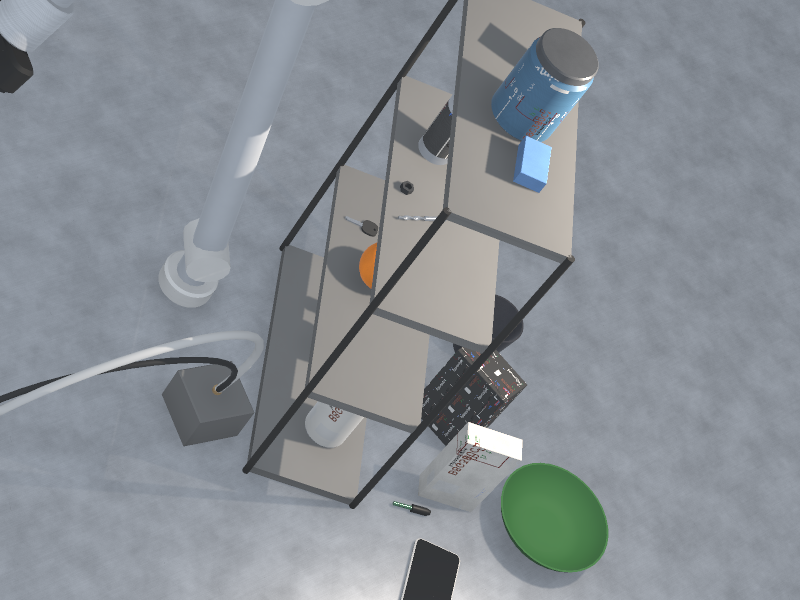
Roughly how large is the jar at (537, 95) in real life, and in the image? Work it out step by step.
True span ≈ 14.7 cm
Opposite edges: (509, 133), (581, 37)
Apparent span = √((581 − 509)² + (133 − 37)²) = 120 px
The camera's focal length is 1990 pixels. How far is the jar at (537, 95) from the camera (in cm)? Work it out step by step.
Distance = focal length × true span ÷ apparent span = 1990 × 14.7 ÷ 120 = 243.8 cm
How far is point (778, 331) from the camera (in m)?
3.472
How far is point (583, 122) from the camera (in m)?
3.551
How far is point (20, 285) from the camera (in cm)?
282.8
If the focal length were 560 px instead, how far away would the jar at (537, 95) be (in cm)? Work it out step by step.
Distance = focal length × true span ÷ apparent span = 560 × 14.7 ÷ 120 = 68.6 cm
